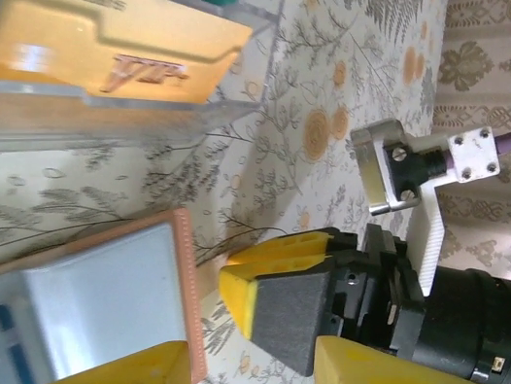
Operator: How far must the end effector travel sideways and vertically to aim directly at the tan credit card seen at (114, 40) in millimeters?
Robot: Left by 42 mm, up by 71 mm
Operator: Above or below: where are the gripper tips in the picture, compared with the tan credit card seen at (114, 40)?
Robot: Below
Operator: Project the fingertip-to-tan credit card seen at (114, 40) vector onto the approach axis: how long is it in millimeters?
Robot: 55 mm
